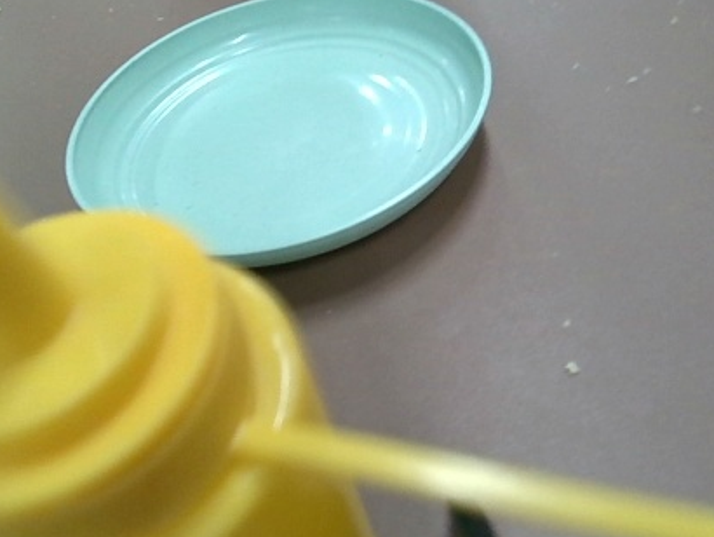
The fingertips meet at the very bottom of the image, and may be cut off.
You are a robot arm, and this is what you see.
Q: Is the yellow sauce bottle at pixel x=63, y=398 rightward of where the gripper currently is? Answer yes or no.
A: no
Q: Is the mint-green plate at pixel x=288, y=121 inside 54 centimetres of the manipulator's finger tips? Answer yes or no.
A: yes
